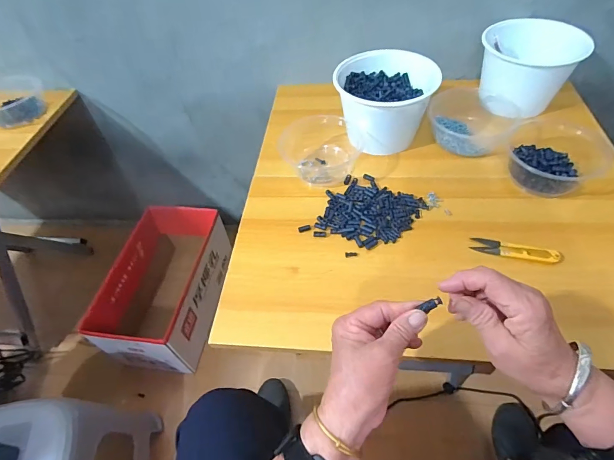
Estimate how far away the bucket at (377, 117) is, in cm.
62.1
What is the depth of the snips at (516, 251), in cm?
47.6
